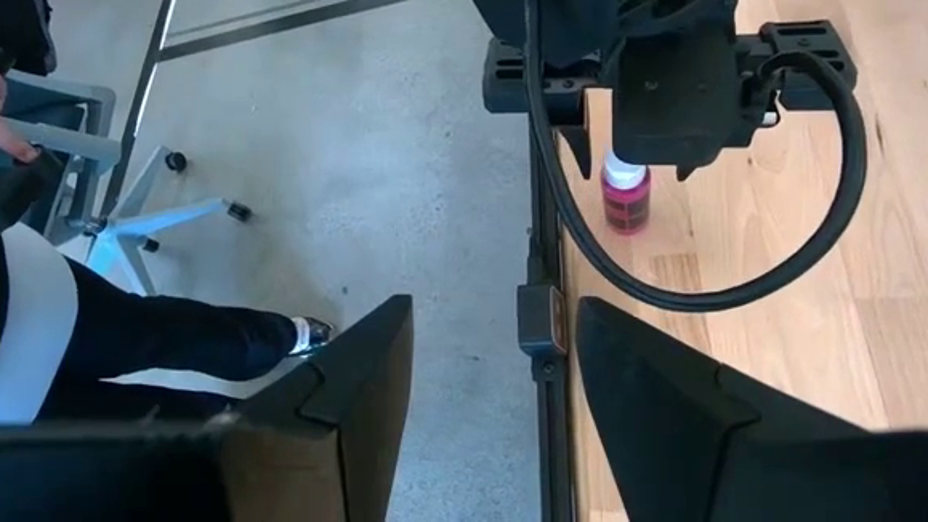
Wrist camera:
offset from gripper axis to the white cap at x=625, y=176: 102 mm right / 30 mm down.
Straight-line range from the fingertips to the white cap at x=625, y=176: 255 mm.
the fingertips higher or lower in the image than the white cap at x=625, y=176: Lower.
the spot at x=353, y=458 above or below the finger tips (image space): Below.
